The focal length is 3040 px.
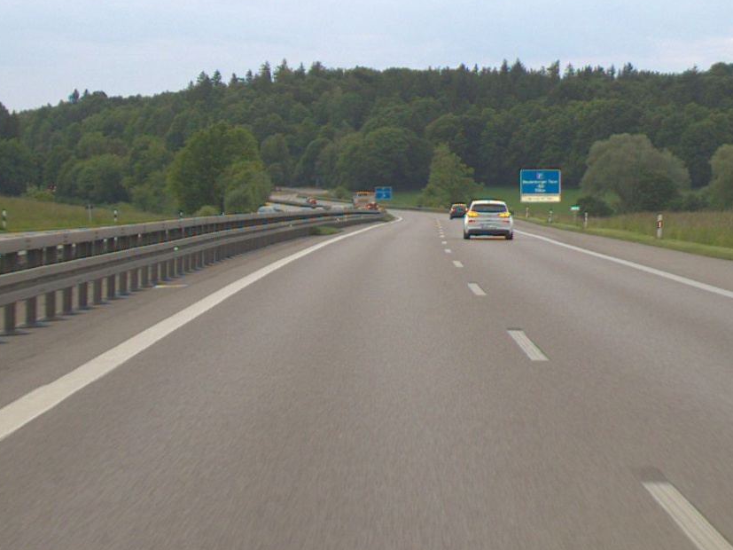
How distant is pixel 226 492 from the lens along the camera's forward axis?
1526 centimetres

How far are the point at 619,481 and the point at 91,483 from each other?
280 centimetres

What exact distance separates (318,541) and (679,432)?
6.61 metres

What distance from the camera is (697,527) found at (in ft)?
45.6

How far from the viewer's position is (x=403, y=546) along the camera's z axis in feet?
43.2

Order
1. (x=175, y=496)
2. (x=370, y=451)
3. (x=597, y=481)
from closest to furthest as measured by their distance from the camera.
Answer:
(x=175, y=496) → (x=597, y=481) → (x=370, y=451)

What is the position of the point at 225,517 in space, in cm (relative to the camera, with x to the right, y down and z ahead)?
(-65, 112, 1415)

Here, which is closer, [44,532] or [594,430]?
[44,532]

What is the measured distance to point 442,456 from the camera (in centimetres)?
1748

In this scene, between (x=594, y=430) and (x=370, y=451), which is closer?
(x=370, y=451)

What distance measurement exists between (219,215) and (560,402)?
40.7m

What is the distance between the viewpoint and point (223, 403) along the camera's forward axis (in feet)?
71.1

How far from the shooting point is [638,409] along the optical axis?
21.5 metres

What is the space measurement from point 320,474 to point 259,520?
2363 mm

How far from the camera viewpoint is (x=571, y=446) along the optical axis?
18.3m

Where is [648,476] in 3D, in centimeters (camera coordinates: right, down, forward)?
(153, 109, 1644)

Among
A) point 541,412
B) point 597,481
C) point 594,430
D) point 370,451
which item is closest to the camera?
point 597,481

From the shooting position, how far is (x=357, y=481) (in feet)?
52.5

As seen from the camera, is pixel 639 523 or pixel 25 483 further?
pixel 25 483

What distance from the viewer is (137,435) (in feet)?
61.4

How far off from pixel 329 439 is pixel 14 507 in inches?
174

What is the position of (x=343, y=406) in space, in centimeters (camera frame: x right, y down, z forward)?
(-16, 93, 2160)

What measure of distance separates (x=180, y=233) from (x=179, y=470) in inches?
1455
